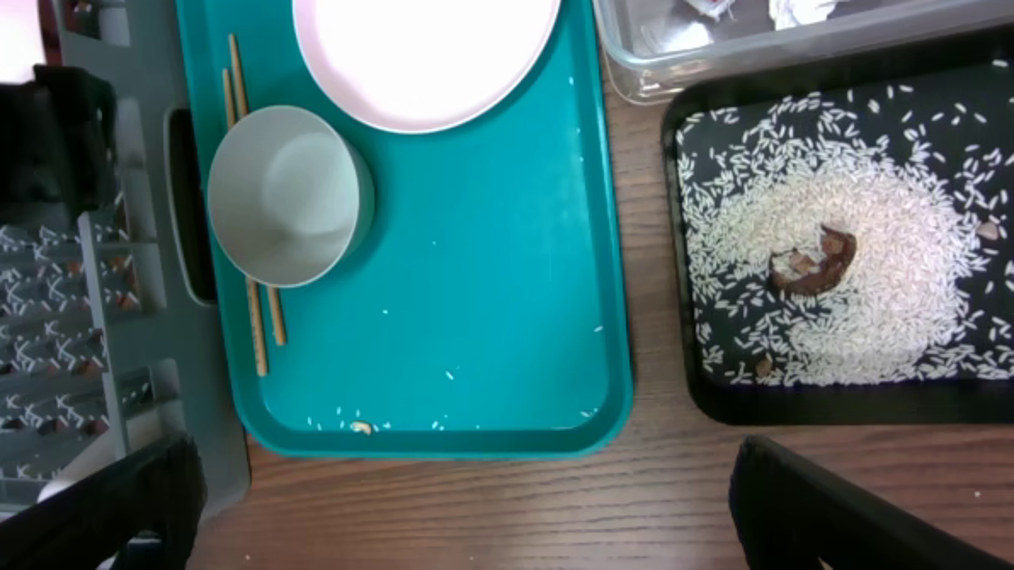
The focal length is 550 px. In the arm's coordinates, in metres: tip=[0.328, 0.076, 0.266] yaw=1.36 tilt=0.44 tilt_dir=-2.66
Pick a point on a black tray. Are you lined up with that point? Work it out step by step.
Black tray: pixel (955, 400)
Going straight down, the gripper lands at: (589, 278)
Error right in the image ≈ 0.195 m
Error up in the image ≈ -0.057 m
Image right, in the arm's axes = (cos(yaw), sin(yaw)) = (cos(1.36), sin(1.36)) = (0.209, 0.978)
Image up, in the arm's axes = (-sin(yaw), cos(yaw)) = (-0.978, 0.209)
Move = error right × image right + error up × image up = 0.195 × (0.209, 0.978) + (-0.057) × (-0.978, 0.209) = (0.097, 0.179) m
Target = tip + move = (0.328, 0.076) + (0.097, 0.179) = (0.425, 0.255) m
Length of the move = √(0.097² + 0.179²) = 0.204 m
Lined up (within 0.02 m)? 0.204 ≥ 0.02, so no
